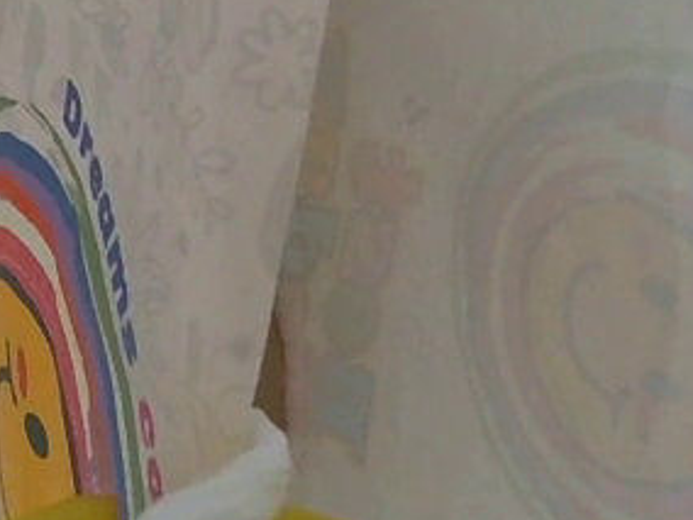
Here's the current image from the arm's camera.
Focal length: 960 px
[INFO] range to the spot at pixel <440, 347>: 27.3 cm
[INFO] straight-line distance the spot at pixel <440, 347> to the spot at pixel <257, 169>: 20.4 cm
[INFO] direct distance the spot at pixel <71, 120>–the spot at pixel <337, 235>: 19.4 cm
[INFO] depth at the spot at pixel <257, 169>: 7.4 cm
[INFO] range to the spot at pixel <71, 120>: 11.3 cm
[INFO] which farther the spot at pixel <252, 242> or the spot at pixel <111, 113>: The spot at pixel <111, 113>
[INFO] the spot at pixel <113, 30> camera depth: 9.9 cm
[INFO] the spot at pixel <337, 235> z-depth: 30.5 cm
